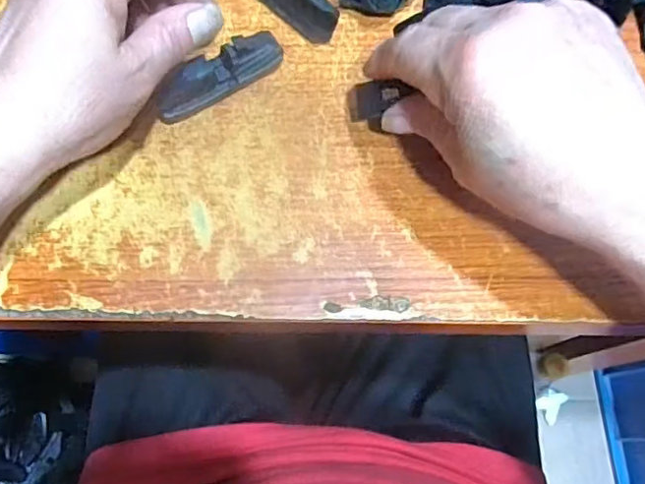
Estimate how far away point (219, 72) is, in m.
0.29
